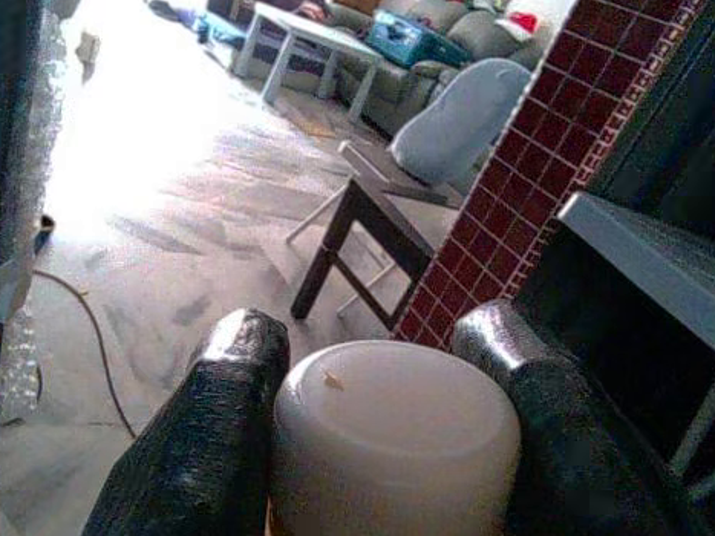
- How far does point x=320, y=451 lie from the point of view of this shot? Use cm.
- Roughly 6.5 cm
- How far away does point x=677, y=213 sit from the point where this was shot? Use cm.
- Roughly 85.3 cm
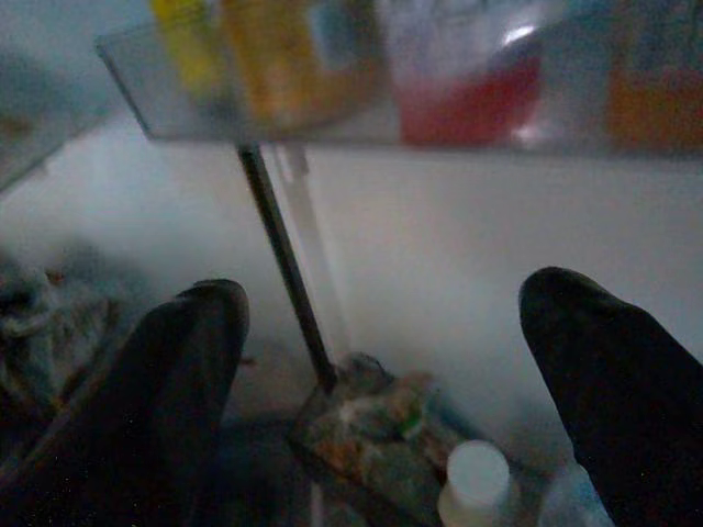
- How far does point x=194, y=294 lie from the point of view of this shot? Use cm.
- Roughly 8.4 cm
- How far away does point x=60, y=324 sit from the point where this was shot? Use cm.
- Roughly 40.4 cm
